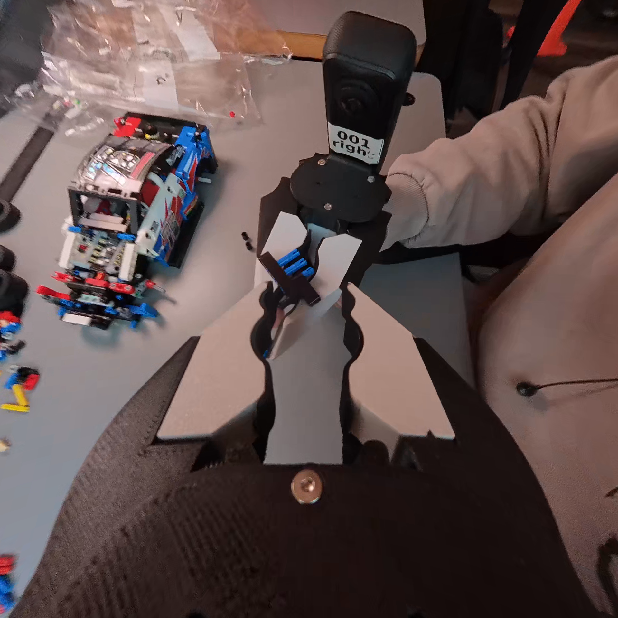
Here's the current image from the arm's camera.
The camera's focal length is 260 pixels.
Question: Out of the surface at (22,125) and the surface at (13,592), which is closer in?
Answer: the surface at (13,592)

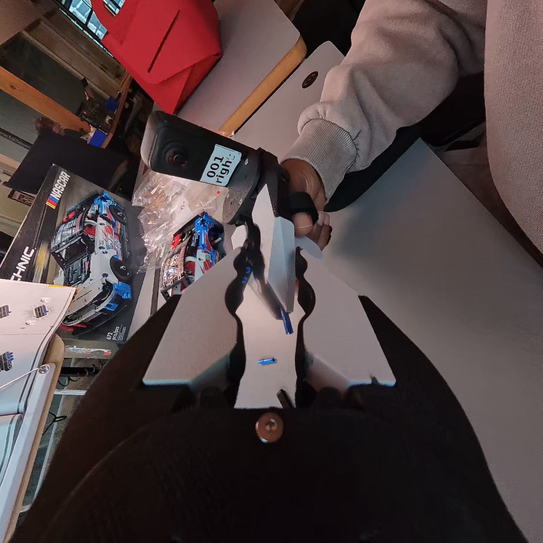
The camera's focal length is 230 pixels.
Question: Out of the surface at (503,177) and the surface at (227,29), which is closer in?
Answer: the surface at (503,177)

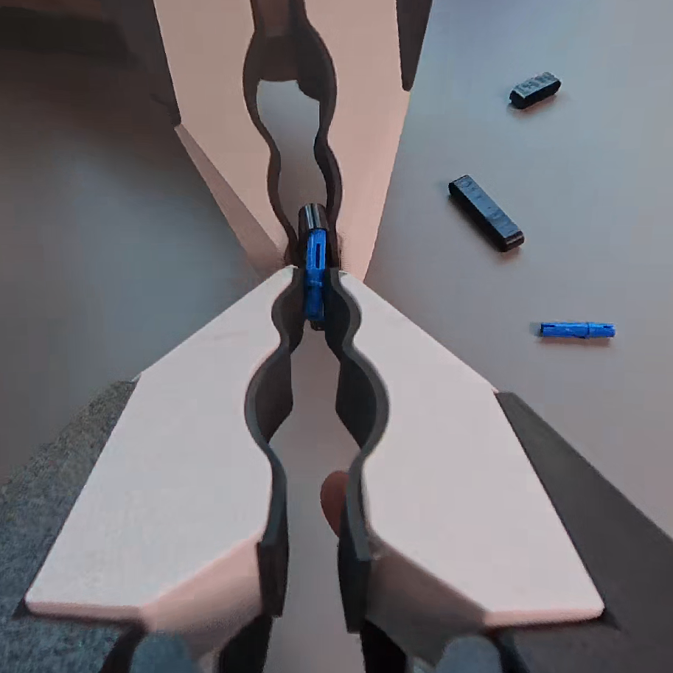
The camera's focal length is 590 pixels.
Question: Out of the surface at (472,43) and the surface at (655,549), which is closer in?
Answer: the surface at (655,549)

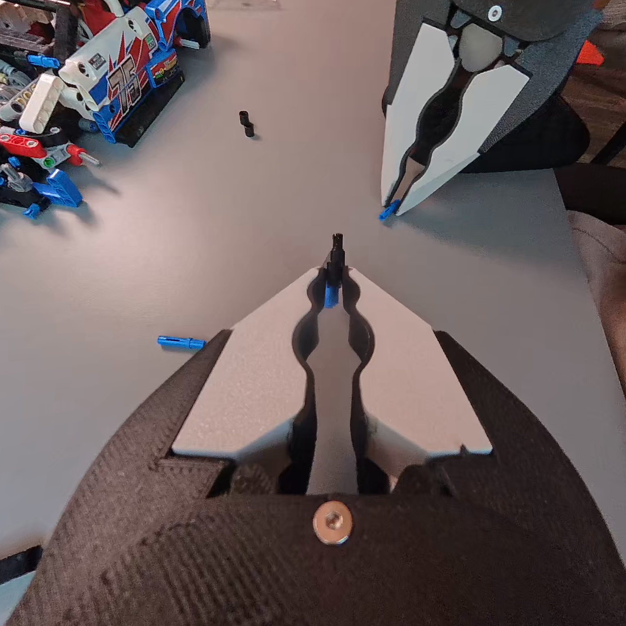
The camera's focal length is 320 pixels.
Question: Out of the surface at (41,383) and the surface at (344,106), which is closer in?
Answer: the surface at (41,383)

